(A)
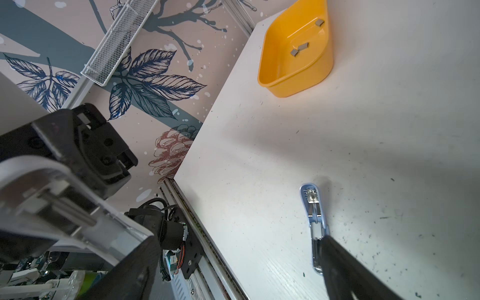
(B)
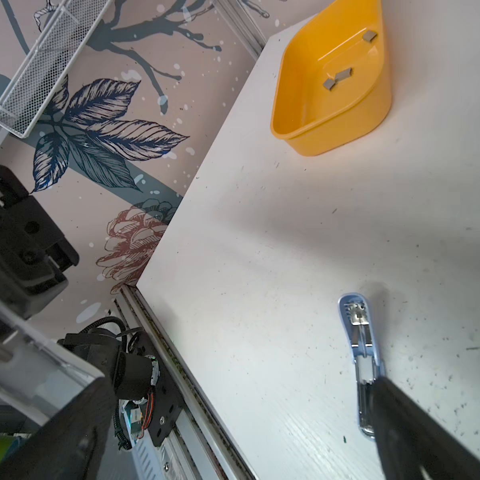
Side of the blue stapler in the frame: right.
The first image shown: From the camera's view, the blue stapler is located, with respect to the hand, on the right.
